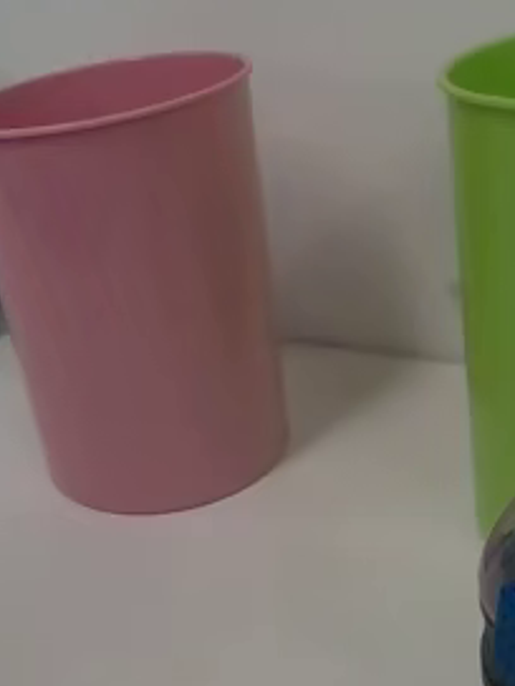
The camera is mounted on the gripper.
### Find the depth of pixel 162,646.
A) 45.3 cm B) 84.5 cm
A) 45.3 cm

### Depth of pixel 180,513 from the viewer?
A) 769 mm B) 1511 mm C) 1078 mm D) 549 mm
D) 549 mm

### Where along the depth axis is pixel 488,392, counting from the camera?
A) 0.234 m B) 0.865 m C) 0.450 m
C) 0.450 m

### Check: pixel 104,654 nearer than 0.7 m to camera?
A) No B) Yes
B) Yes

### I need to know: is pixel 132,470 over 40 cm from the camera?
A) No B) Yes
B) Yes

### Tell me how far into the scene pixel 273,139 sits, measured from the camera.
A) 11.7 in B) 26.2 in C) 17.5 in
B) 26.2 in

